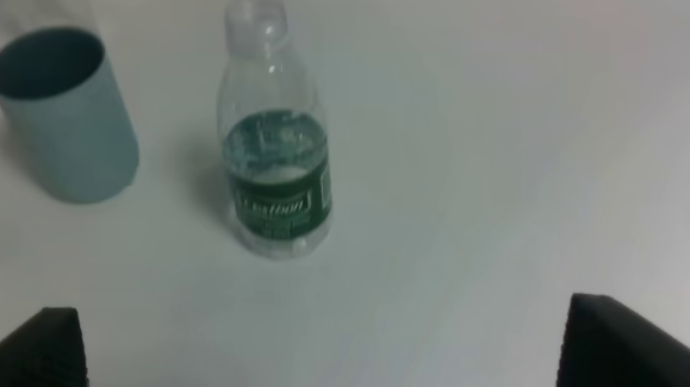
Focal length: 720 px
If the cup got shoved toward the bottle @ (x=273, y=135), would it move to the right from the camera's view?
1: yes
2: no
1
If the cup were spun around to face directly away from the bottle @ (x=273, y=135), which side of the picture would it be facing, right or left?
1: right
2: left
2
